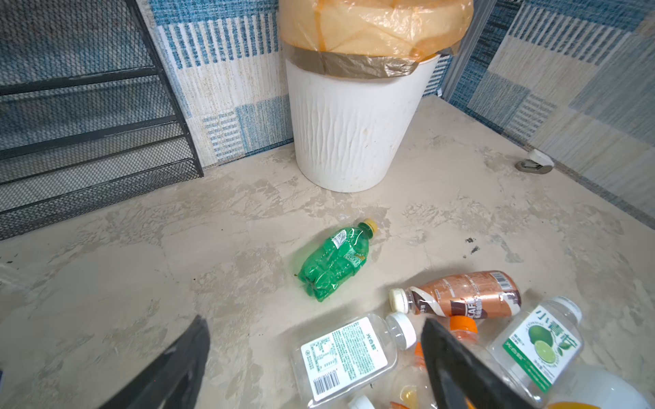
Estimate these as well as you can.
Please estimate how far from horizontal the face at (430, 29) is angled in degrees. 69°.
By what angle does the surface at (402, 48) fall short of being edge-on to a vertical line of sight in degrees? 8°.
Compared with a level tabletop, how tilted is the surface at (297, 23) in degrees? 87°.
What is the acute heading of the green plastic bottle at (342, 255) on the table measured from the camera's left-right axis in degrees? 42°.
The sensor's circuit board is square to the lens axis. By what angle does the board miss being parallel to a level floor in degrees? 39°.
